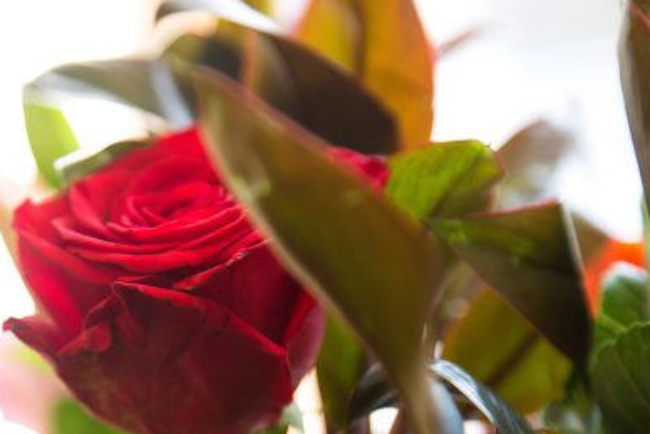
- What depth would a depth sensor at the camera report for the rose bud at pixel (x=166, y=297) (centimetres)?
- About 34.0 cm.
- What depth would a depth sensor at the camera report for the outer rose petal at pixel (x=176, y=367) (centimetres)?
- About 35.2 cm.
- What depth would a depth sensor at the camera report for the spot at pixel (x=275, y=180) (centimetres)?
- About 25.8 cm.
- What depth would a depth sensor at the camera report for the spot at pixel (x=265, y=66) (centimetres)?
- About 40.2 cm.
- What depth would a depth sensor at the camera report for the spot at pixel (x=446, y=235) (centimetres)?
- About 35.3 cm.
